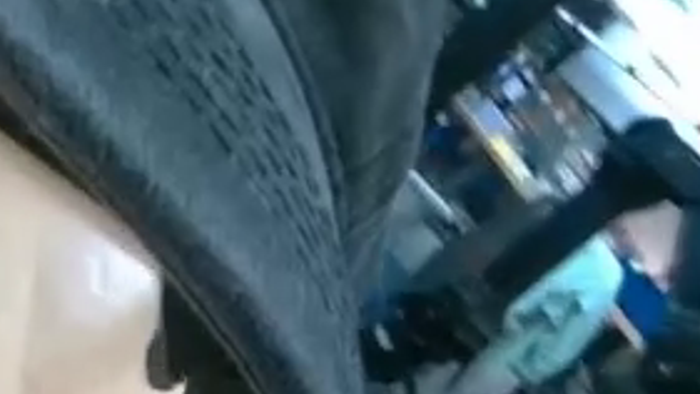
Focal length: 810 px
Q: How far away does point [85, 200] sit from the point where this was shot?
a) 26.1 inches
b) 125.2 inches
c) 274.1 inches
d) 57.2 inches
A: a
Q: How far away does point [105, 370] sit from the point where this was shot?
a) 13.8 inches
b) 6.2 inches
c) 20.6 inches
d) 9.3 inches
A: c
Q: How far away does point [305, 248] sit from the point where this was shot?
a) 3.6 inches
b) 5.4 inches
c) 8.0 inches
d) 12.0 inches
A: a
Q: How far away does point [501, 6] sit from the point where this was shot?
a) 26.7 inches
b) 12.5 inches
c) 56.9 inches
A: a
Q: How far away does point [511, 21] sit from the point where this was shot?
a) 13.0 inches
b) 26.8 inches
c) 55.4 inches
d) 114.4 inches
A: b
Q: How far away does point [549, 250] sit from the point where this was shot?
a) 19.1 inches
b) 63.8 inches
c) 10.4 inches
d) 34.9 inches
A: d
